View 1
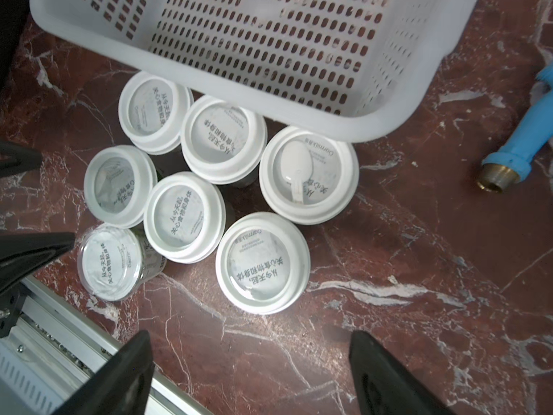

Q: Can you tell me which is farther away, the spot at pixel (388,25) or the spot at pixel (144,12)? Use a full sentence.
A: Of the spot at pixel (388,25) and the spot at pixel (144,12), the more remote from the camera is the spot at pixel (144,12).
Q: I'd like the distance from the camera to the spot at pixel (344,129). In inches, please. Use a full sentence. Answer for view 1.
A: As far as I can tell, the spot at pixel (344,129) is 5.8 in from the camera.
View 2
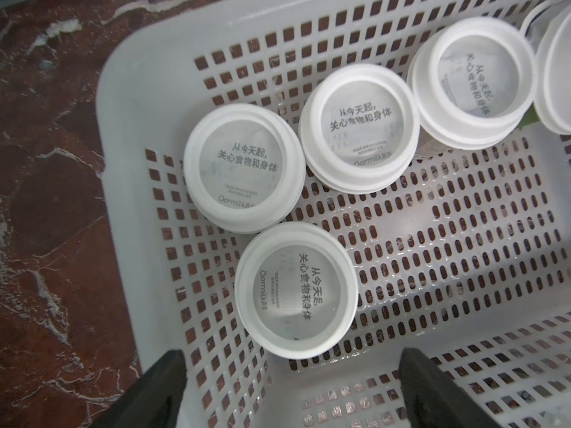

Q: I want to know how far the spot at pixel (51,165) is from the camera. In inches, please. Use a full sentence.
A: Seen from the camera, the spot at pixel (51,165) lies at a depth of 9.4 in.
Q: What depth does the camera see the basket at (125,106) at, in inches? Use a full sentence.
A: The distance from the camera to the basket at (125,106) is 5.2 in.
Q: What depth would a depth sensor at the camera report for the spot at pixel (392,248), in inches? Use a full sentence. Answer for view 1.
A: The z-distance from the camera to the spot at pixel (392,248) is 9.4 in.
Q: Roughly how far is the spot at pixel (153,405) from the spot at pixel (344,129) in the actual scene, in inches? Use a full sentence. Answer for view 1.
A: The distance of the spot at pixel (153,405) from the spot at pixel (344,129) is about 12.9 in.
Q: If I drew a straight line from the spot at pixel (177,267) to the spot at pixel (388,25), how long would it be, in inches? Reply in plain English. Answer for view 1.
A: Straight-line distance, the spot at pixel (177,267) to the spot at pixel (388,25): 12.5 in.
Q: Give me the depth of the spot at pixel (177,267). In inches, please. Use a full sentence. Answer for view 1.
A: Relative to the camera, the spot at pixel (177,267) sits at a depth of 10.7 in.
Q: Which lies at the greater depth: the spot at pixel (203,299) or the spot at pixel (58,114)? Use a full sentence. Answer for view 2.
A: Comparing how far the spot at pixel (203,299) and the spot at pixel (58,114) are from the camera, the farther is the spot at pixel (58,114).
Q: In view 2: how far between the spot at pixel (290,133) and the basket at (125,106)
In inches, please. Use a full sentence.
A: The spot at pixel (290,133) and the basket at (125,106) sit about 3.4 in from each other.
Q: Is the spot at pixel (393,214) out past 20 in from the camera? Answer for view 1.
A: no
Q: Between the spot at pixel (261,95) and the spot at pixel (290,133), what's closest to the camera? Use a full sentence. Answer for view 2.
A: From the camera's viewpoint, the closer of the spot at pixel (261,95) and the spot at pixel (290,133) is the spot at pixel (290,133).
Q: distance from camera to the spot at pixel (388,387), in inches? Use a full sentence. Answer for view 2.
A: Along the camera's viewing axis, the spot at pixel (388,387) is 7.3 in out.
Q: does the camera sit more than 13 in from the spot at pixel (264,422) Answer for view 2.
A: no
